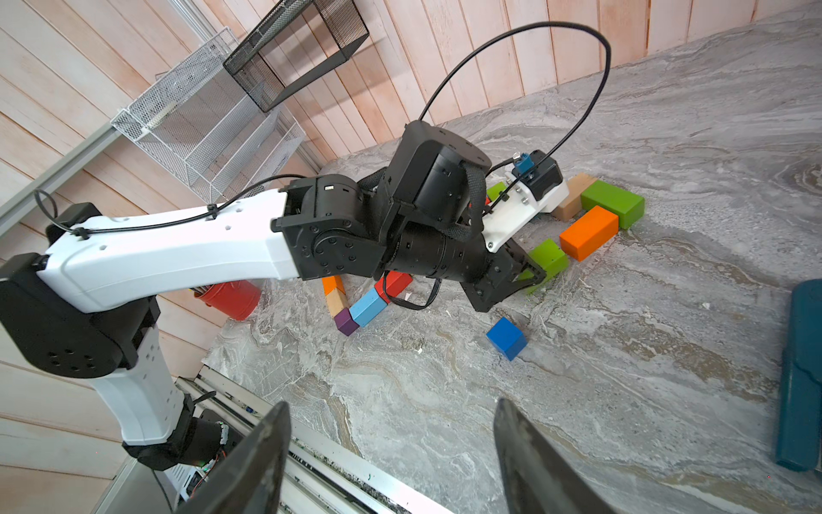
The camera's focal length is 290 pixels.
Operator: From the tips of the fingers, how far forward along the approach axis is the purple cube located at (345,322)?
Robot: 32.2 cm
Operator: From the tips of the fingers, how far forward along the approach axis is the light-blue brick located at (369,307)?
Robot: 33.0 cm
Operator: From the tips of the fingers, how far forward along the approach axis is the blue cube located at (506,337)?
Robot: 19.6 cm
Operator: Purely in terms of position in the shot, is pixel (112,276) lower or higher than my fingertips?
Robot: Higher
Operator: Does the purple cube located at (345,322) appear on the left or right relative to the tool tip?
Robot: Left
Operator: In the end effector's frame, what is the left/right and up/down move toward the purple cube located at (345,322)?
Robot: 8.6 cm to the left / 22.5 cm down
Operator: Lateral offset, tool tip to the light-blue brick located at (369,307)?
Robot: 4.6 cm to the left
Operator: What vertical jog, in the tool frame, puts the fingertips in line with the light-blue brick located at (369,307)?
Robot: 20.1 cm down
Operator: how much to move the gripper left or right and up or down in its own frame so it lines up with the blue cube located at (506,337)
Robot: 12.7 cm to the right / 14.2 cm down
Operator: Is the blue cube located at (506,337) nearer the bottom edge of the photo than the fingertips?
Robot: No
